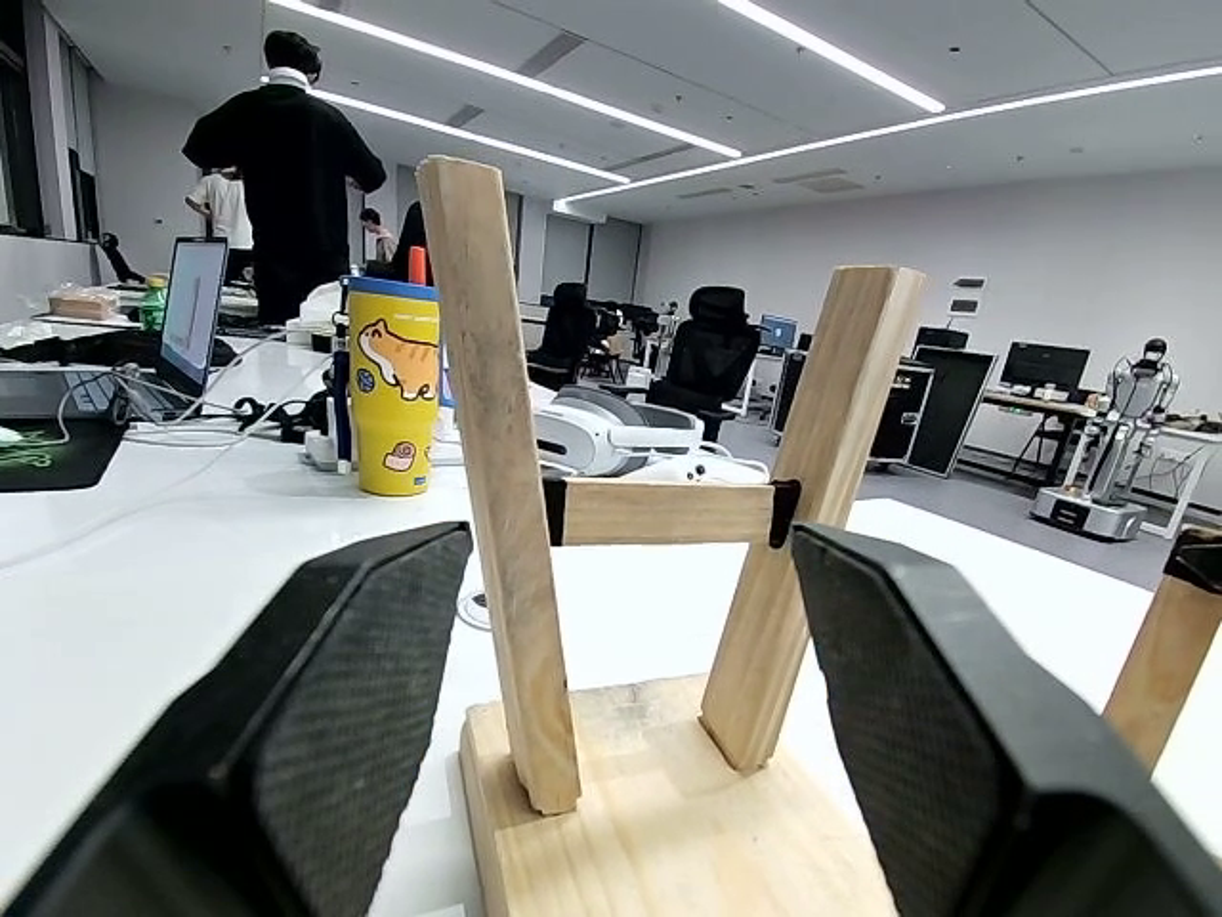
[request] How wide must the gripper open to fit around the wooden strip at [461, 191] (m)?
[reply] Just about 0.02 meters.
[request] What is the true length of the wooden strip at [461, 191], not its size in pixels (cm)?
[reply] That's around 21 centimeters.
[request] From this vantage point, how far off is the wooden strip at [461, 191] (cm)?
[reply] About 16 centimeters from the camera.
